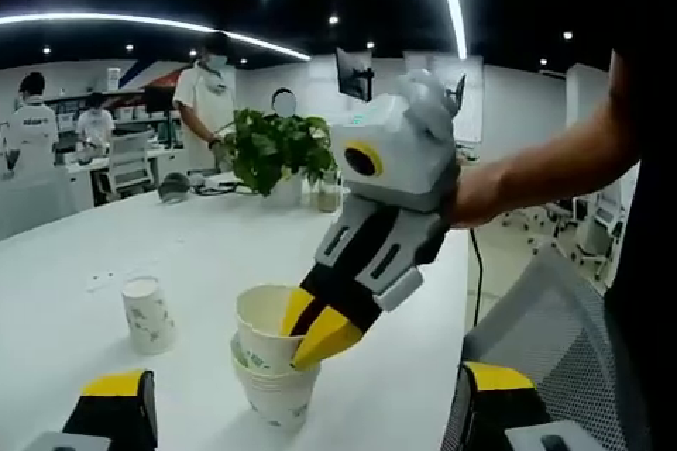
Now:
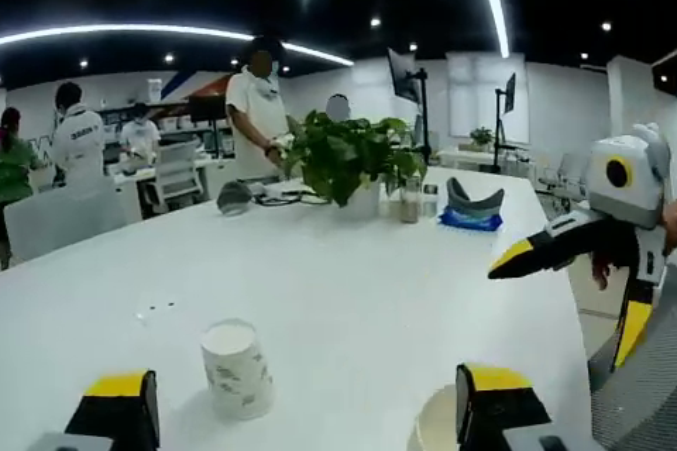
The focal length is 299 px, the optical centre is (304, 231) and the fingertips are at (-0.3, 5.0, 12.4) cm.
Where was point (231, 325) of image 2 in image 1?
[145, 280]
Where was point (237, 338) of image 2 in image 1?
[146, 288]
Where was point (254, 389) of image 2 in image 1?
[158, 327]
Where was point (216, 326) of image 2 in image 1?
[134, 280]
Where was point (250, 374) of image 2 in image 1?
[154, 314]
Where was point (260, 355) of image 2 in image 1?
[161, 301]
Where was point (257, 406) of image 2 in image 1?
[161, 342]
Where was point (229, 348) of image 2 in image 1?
[138, 293]
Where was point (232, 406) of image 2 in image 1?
[143, 341]
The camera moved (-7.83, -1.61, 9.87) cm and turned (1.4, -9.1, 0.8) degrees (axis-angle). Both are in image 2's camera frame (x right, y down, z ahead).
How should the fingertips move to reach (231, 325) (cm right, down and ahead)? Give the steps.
Same point in image 1: (145, 280)
Lens distortion: large, but it has little effect on this depth
Corrected for the turn = (145, 280) rotated by (-1.4, 9.1, -0.8) degrees = (202, 286)
Parallax in y = 286 - 325 = -39 px
Pixels from centre = 286 - 231 = 55 px
Depth = (focal length × move down - pixels from centre × move ahead) / parallax = (299 × (-1.61) - 55 × 9.87) / (-39) = (-481.39 - 542.85) / (-39) = -1024.24 / (-39) = 26.3 cm
Right of the camera ≈ -6.7 cm
Down from the camera ≈ 8.7 cm
Offset = (right, down, depth) - fingertips = (-6.7, 8.7, 26.3) - (-0.3, 5.0, 12.4) = (-6.4, 3.7, 13.9) cm
Between the fingers? no
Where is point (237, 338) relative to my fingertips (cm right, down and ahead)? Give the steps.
Same point in image 1: (146, 288)
Lens distortion: large, but it has little effect on this depth
Corrected for the turn = (146, 288) rotated by (-1.4, 9.1, -0.8) degrees = (203, 293)
Parallax in y = 293 - 338 = -45 px
Pixels from centre = 293 - 231 = 62 px
Depth = (focal length × move down - pixels from centre × move ahead) / parallax = (299 × (-1.61) - 62 × 9.87) / (-45) = (-481.39 - 611.94) / (-45) = -1093.33 / (-45) = 24.3 cm
Right of the camera ≈ -5.8 cm
Down from the camera ≈ 9.3 cm
Offset = (right, down, depth) - fingertips = (-5.8, 9.3, 24.3) - (-0.3, 5.0, 12.4) = (-5.5, 4.3, 11.9) cm
Between the fingers? no
